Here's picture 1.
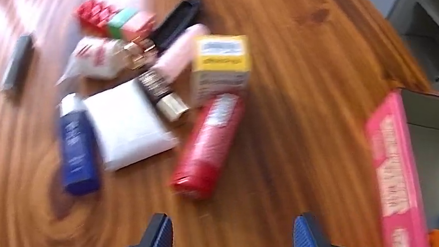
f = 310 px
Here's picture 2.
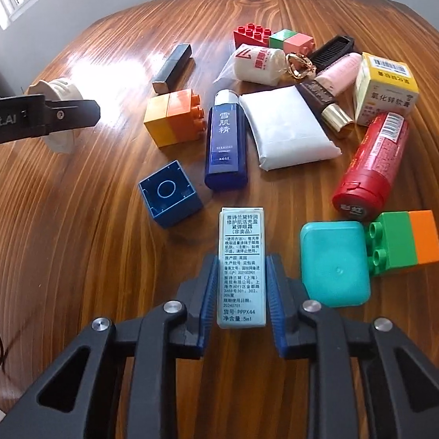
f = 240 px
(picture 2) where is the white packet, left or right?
Right

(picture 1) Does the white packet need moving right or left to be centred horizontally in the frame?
Right

